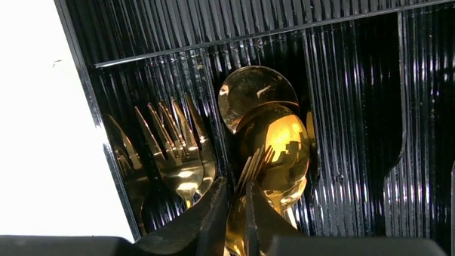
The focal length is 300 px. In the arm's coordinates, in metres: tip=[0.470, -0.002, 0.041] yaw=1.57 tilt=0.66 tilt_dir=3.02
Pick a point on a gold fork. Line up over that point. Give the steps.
Gold fork: at (256, 164)
Going straight down, the gripper lands at: (236, 186)
Offset right in the picture ≈ 0.010 m
Offset up in the picture ≈ 0.011 m
Picture right, in the arm's axes = (cos(yaw), sin(yaw)) = (cos(1.57), sin(1.57)) = (0.001, 1.000)
Picture up, in the arm's axes = (-sin(yaw), cos(yaw)) = (-1.000, 0.001)
Move = offset right × picture right + offset up × picture up = 0.010 × (0.001, 1.000) + 0.011 × (-1.000, 0.001) = (-0.011, 0.010) m
Target = tip + move = (0.470, -0.002) + (-0.011, 0.010) = (0.459, 0.008) m
Length of the move = √((-0.011)² + 0.010²) = 0.015 m
Lined up already (within 0.02 m)? 0.015 < 0.02, so yes
